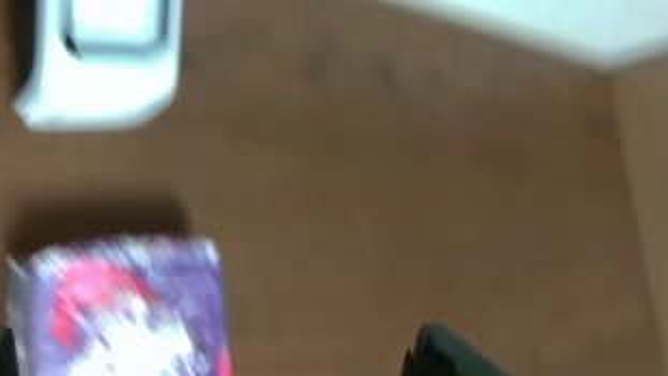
<question>How far is pixel column 286, row 152 to pixel column 186, row 128? Answer in centimeters.</question>
<answer>9.7</answer>
<question>How far away from the viewer does pixel column 286, row 152 sit? Answer in centimeters.</question>
<answer>56.7</answer>
<question>I'd like the distance from the camera to pixel column 186, row 128. Answer in centimeters.</question>
<answer>49.9</answer>
